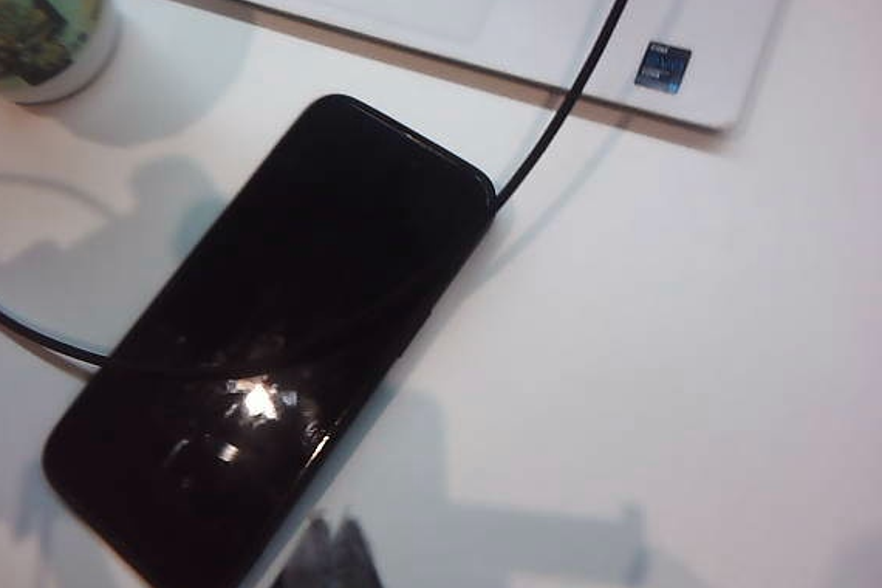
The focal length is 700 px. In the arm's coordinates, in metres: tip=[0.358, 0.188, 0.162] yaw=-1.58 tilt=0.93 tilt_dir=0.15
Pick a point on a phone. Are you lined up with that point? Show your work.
Phone: at (313, 280)
Going straight down, the gripper lands at: (455, 527)
Error right in the picture ≈ -0.045 m
Error up in the picture ≈ 0.074 m
Picture right, in the arm's axes = (cos(yaw), sin(yaw)) = (cos(-1.58), sin(-1.58)) = (-0.009, -1.000)
Picture up, in the arm's axes = (-sin(yaw), cos(yaw)) = (1.000, -0.009)
Move = error right · picture right + error up · picture up = -0.045 · (-0.009, -1.000) + 0.074 · (1.000, -0.009) = (0.074, 0.044) m
Target = tip + move = (0.358, 0.188) + (0.074, 0.044) = (0.432, 0.232) m
Length of the move = √(0.074² + 0.044²) = 0.086 m
Lined up (within 0.02 m)? 0.086 ≥ 0.02, so no
